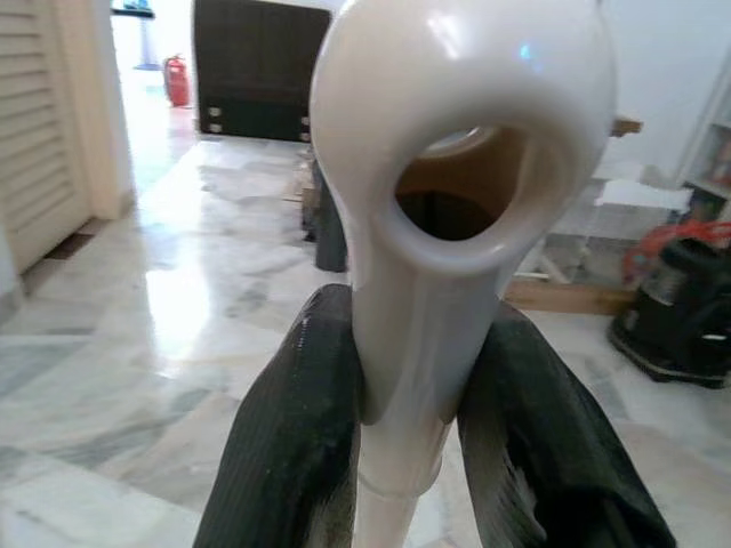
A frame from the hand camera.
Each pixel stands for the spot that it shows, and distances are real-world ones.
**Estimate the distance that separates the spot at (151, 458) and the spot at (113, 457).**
It's about 3.2 inches.

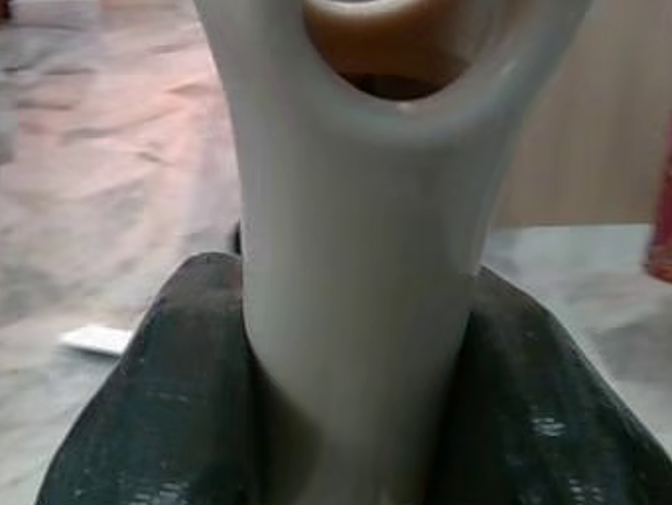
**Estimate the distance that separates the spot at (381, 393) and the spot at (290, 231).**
It's about 0.7 inches.

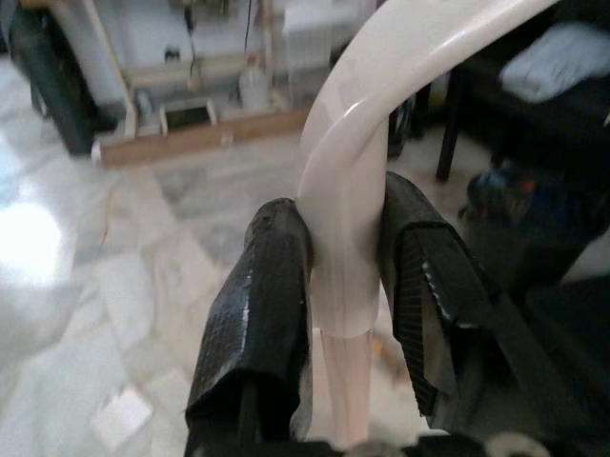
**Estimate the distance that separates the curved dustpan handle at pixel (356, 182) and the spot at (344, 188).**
It's about 0.1 inches.

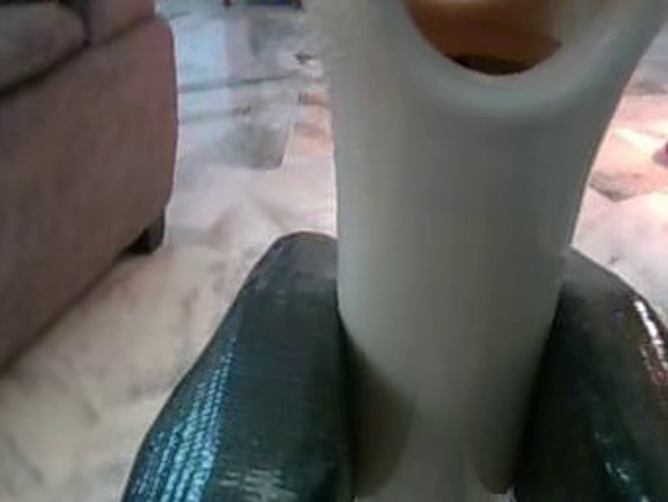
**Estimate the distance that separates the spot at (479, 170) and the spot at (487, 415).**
It's about 1.1 inches.

